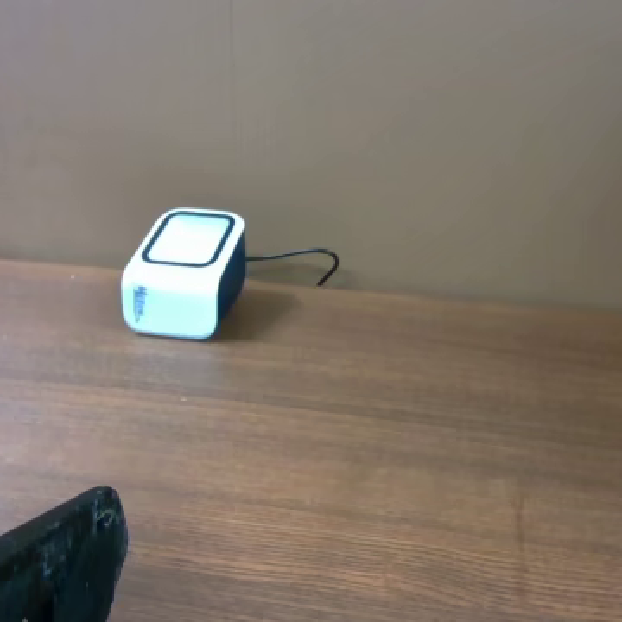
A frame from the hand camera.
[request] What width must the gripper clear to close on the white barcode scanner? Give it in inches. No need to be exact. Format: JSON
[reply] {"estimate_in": 4}
